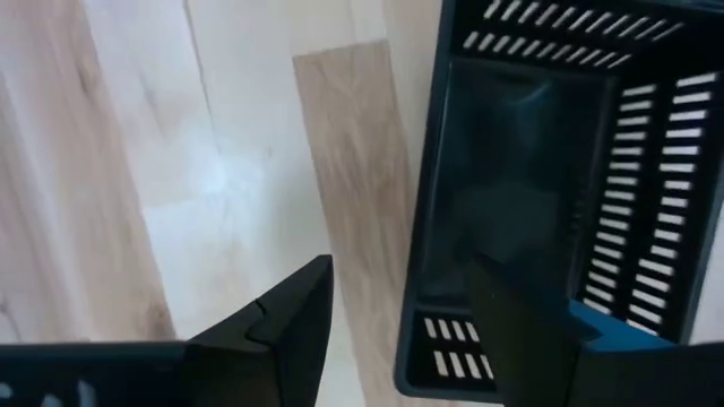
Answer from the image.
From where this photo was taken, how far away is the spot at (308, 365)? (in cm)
Estimated at 7.7cm.

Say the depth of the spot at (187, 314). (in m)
0.186m, roughly.

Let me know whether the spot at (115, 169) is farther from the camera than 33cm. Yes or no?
no

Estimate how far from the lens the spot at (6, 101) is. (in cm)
16.9cm from the camera.

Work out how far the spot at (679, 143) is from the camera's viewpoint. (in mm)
Approximately 149mm.

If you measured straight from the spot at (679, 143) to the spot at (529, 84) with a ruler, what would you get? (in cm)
The distance is about 6.6cm.

